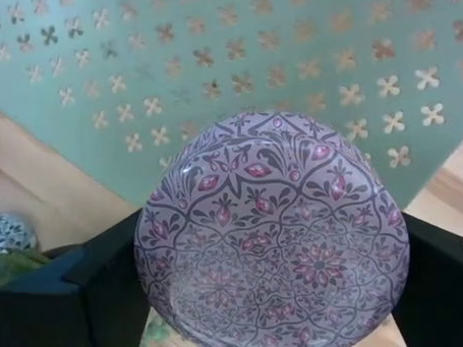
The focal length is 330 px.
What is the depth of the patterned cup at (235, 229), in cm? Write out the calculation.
Real size ≈ 6.0 cm
Edge pixels: (137, 229), (405, 229)
Size in pixels = 405 - 137 = 268 px
Distance = focal length × real size / size in pixels = 330 × 6.0 / 268 = 7.4 cm
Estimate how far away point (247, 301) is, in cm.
7.7
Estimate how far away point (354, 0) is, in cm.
9.9
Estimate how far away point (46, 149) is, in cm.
29.7
